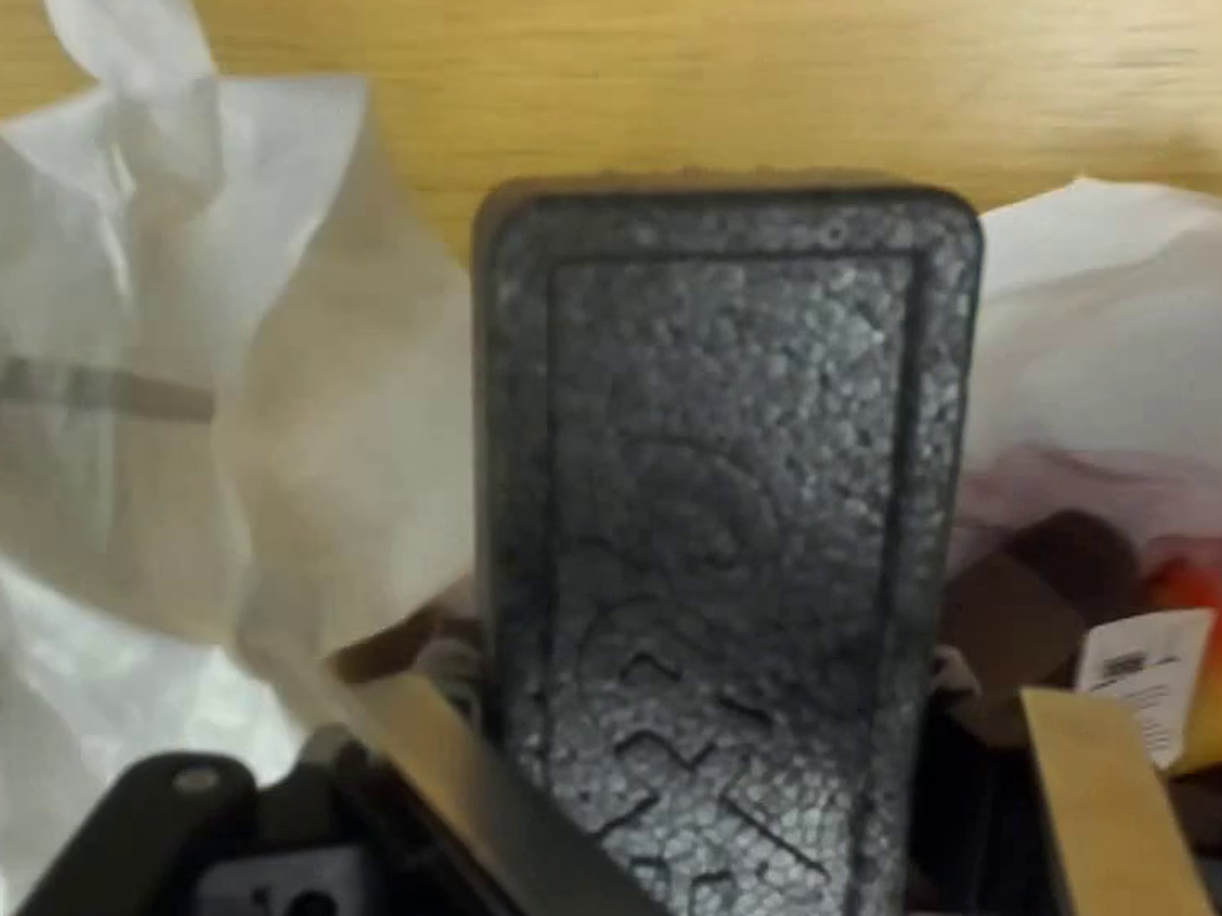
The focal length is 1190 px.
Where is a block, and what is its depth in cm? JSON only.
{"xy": [729, 500], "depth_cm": 12.9}
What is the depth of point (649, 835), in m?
0.137
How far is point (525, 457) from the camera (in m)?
0.128
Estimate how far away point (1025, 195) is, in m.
0.275
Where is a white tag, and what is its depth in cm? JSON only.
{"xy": [1151, 667], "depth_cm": 27.0}
